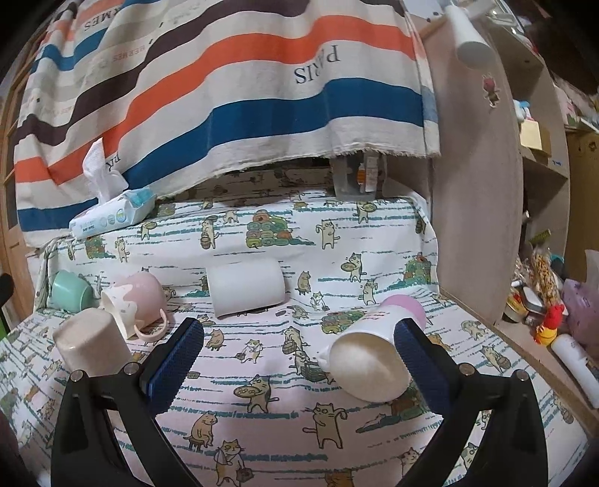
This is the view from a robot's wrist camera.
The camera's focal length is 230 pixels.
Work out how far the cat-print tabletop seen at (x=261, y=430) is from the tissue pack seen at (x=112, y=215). approx. 43.6 centimeters
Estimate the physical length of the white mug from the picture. approx. 10.9 centimeters
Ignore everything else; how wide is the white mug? approx. 7.1 centimeters
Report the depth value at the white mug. approx. 31.7 centimeters
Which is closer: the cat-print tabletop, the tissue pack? the cat-print tabletop
